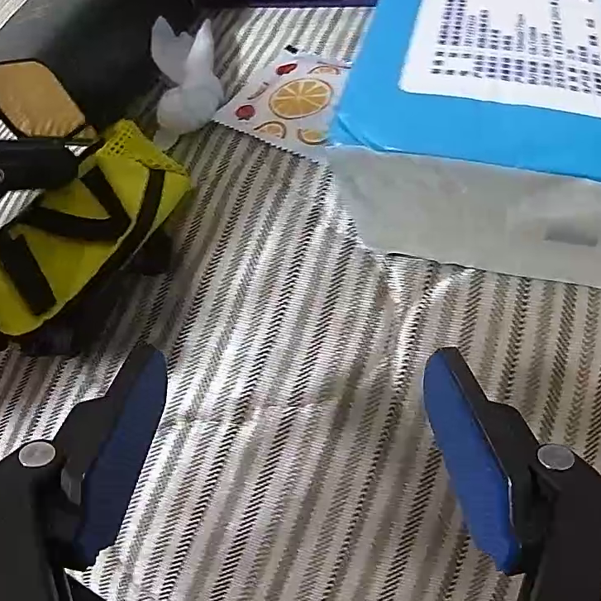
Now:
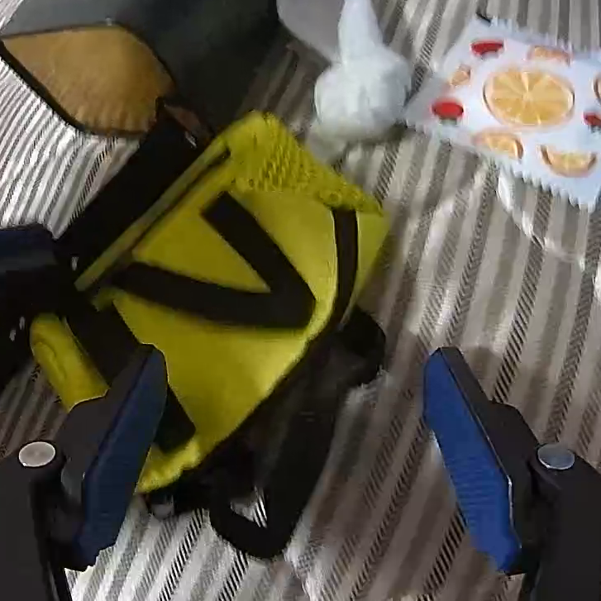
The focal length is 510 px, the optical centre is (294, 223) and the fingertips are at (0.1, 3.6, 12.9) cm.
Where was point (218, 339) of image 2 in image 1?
[77, 250]
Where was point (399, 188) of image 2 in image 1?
[203, 164]
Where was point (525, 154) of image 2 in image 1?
[287, 134]
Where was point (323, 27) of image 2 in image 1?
[178, 63]
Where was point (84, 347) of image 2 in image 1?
[3, 265]
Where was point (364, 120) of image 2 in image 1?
[185, 120]
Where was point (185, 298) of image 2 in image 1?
[64, 228]
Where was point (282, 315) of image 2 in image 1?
[111, 232]
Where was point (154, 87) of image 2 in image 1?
[70, 108]
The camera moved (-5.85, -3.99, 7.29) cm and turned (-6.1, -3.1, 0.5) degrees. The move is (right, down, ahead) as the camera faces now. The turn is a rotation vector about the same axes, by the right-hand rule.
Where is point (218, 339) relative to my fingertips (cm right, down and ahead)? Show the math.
In image 1: (77, 250)
Lens distortion: large, but it mostly cancels out here
Without the rotation = (77, 250) rotated by (6.1, 3.1, -0.5) degrees = (109, 197)
Disparity in y = 197 - 339 = -142 px
Pixels from centre = 197 - 223 = -26 px
Depth = (focal length * move down - pixels from centre * move ahead) / disparity = (510 * (-3.99) - (-26) * 7.29) / (-142) = (-2034.9 - (-189.54)) / (-142) = -1845.36 / (-142) = 13.0 cm
Right of the camera = (x - centre x) * depth / focal length = (218 - 294) * 13.0 / 510 = -1.9 cm
Down from the camera = (y - centre y) * depth / focal length = (339 - 223) * 13.0 / 510 = 3.0 cm
From the fingertips = (right, down, depth) - fingertips = (-1.9, 3.0, 13.0) - (0.1, 3.6, 12.9) = (-2.0, -0.6, 0.1) cm
Between the fingers? maybe
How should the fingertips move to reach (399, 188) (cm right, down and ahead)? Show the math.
In image 1: (203, 164)
Lens distortion: small
Without the rotation = (203, 164) rotated by (6.1, 3.1, -0.5) degrees = (229, 109)
Disparity in x = 229 - 399 = -170 px
Pixels from centre = 229 - 294 = -65 px
Depth = (focal length * move right - pixels from centre * move ahead) / disparity = (510 * (-5.85) - (-65) * 7.29) / (-170) = (-2983.5 - (-473.85)) / (-170) = -2509.65 / (-170) = 14.8 cm
Right of the camera = (x - centre x) * depth / focal length = (399 - 294) * 14.8 / 510 = 3.0 cm
Down from the camera = (y - centre y) * depth / focal length = (188 - 223) * 14.8 / 510 = -1.0 cm
From the fingertips = (right, down, depth) - fingertips = (3.0, -1.0, 14.8) - (0.1, 3.6, 12.9) = (2.9, -4.6, 1.9) cm
Between the fingers? no
